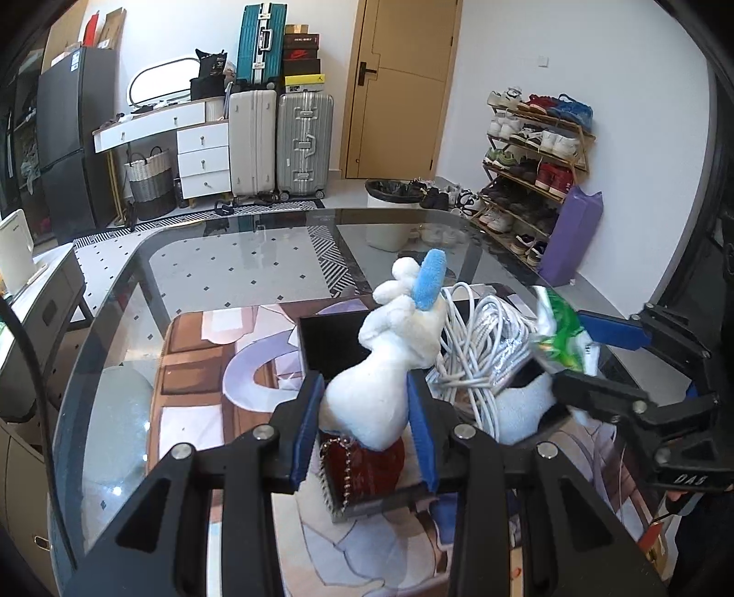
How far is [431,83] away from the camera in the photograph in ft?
6.11

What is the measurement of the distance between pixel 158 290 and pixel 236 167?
1.56 m

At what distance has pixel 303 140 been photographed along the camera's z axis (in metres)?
1.51

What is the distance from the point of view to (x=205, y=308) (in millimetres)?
286

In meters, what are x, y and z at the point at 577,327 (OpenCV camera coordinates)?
(0.127, 0.013, 0.135)

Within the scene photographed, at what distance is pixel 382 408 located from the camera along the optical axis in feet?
0.35

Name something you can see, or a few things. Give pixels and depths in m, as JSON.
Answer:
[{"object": "printed mat", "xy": [192, 368], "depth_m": 0.215}]

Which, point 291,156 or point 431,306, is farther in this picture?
point 291,156

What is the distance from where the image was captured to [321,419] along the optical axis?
10.8 cm

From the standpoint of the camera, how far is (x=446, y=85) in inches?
74.46

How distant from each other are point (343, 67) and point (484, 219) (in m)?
1.60

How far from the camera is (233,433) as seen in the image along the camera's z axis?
0.18 metres

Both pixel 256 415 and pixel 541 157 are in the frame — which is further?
pixel 541 157

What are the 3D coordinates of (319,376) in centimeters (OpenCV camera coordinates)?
(-1.9, 2.9, 11.2)

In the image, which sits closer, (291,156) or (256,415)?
(256,415)

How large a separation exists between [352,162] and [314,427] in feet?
8.05

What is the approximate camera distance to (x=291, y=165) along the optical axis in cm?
160.4

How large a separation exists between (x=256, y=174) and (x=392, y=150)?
1.25 meters
